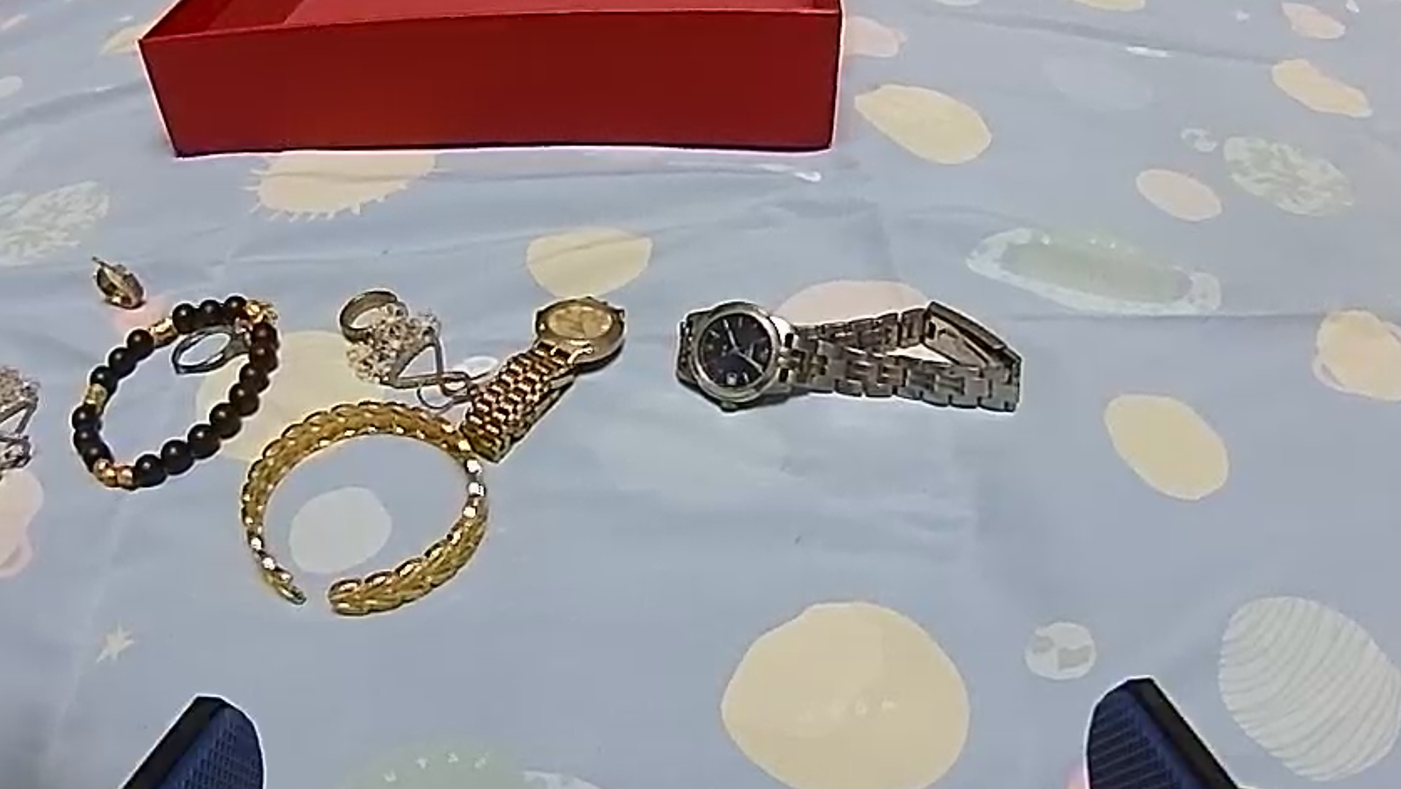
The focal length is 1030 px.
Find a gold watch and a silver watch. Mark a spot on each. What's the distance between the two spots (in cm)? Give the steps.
Gold watch: pixel (549, 366), depth ≈ 25.7 cm
Silver watch: pixel (842, 352), depth ≈ 25.9 cm
Difference across the image ≈ 7.4 cm
Depth difference = 25.9 − 25.7 = 0.2 cm
Straight-line distance = √(difference across the image² + depth difference²) = √(7.4² + 0.2²) = 7.4 cm
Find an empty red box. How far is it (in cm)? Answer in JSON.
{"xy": [499, 89], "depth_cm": 32.2}
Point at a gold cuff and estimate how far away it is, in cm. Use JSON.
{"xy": [365, 508], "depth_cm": 23.2}
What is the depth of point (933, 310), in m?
0.269
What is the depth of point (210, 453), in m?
0.244
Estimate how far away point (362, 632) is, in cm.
20.8
